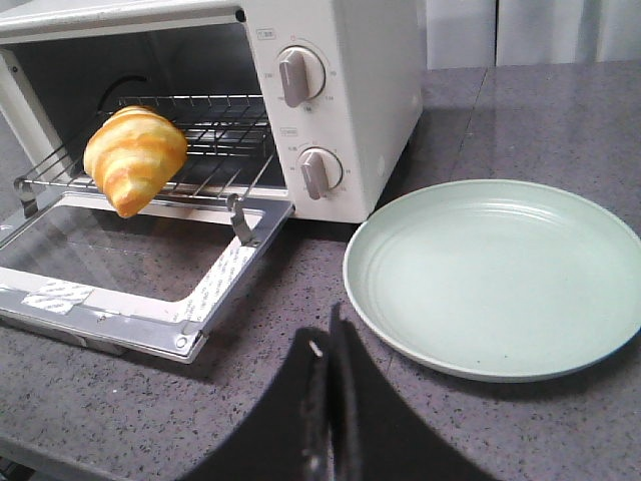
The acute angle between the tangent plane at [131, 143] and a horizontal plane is 28 degrees.
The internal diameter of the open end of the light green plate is 0.189 m.
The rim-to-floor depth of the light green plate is 0.024 m.
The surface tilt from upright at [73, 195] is 78 degrees.
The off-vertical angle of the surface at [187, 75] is 1 degree.
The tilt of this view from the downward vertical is 53 degrees.
